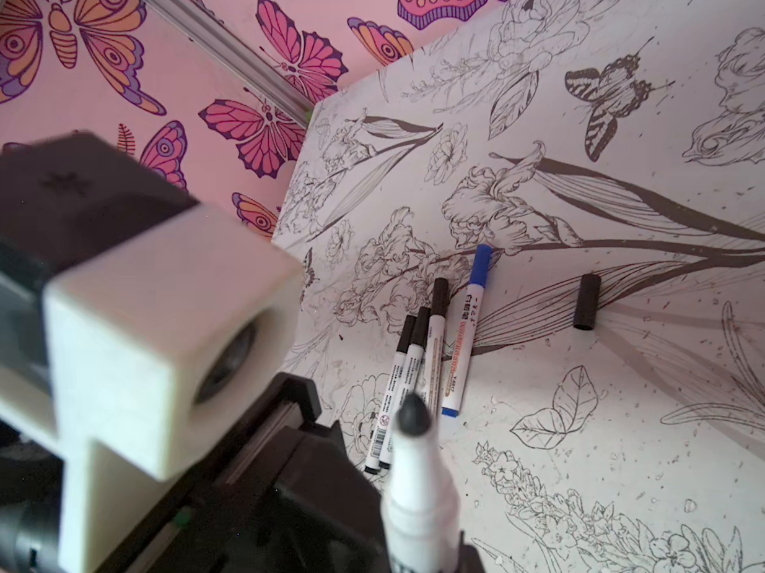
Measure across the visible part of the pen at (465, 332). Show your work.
Actual size ~ 13.6 cm
Edge pixels: (448, 415), (485, 244)
Size in pixels = sqrt((485 - 448)**2 + (415 - 244)**2) = 175 px
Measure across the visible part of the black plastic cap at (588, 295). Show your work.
Actual size ~ 3.7 cm
Edge pixels: (582, 330), (592, 273)
Size in pixels = sqrt((592 - 582)**2 + (330 - 273)**2) = 58 px
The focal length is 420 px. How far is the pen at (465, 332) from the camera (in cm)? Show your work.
Depth = focal length * actual size / size in pixels = 420 * 13.6 / 175 = 32.6 cm
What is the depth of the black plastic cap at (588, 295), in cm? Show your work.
Depth = focal length * actual size / size in pixels = 420 * 3.7 / 58 = 26.8 cm
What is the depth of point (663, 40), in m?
0.307
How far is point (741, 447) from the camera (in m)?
0.211
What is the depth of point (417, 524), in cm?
7.1
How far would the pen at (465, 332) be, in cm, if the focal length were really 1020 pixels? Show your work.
Depth = focal length * actual size / size in pixels = 1020 * 13.6 / 175 = 79.3 cm
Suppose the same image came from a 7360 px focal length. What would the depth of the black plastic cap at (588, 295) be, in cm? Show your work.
Depth = focal length * actual size / size in pixels = 7360 * 3.7 / 58 = 469.5 cm
